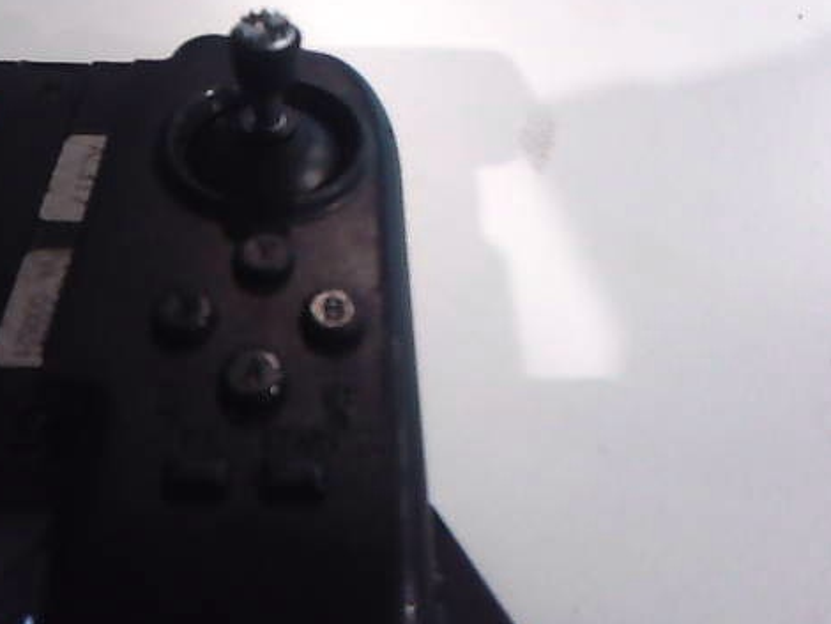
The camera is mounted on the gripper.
- As viewed from the wrist camera, by how much is the twin stick at (264, 53) above or below the gripper's line in centimeters? Answer in a sentence.
- Relative to where the jaws point in the wrist view, the twin stick at (264, 53) is 4.8 cm up.
- Measured only along the gripper's pointing direction, how far away from the fingertips is the twin stick at (264, 53) in centimeters? Answer in a sentence.
- To be level with the twin stick at (264, 53), the gripper must still advance 2.6 cm.
